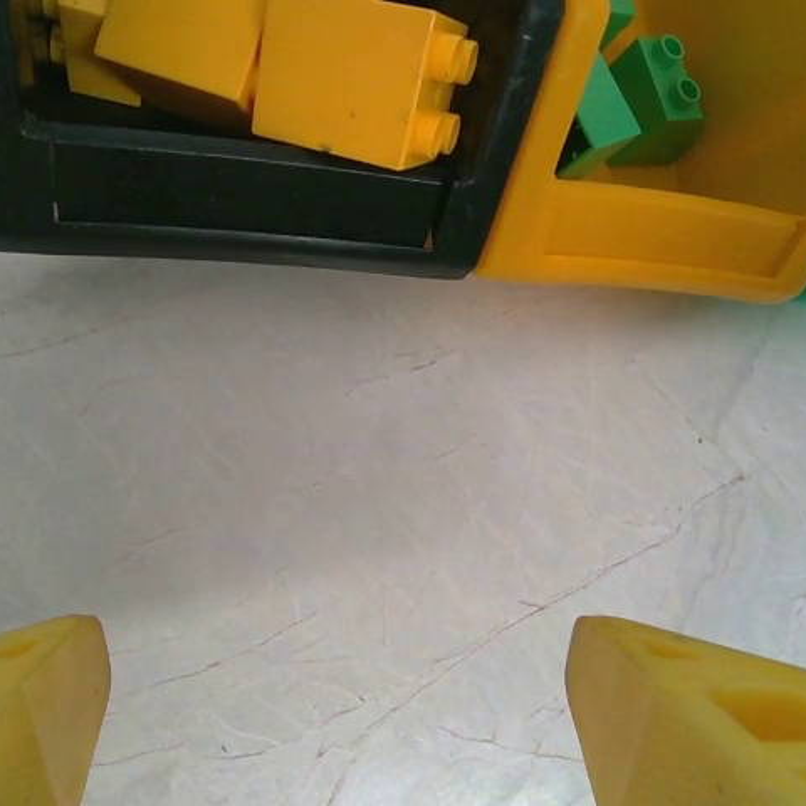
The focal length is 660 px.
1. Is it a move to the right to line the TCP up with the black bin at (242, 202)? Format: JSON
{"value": false}
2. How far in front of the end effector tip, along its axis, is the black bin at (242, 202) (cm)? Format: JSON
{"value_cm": 9.0}
